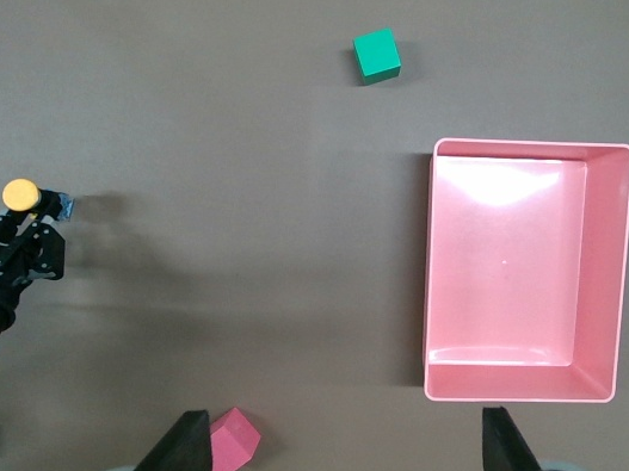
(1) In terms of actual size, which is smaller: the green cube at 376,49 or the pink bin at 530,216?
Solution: green cube
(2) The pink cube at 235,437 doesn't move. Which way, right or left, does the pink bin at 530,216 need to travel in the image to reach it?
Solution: left
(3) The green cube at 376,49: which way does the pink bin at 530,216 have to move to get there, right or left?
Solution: left
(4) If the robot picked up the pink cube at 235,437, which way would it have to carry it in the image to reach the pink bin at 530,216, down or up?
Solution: up
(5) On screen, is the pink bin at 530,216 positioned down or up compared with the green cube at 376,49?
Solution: down
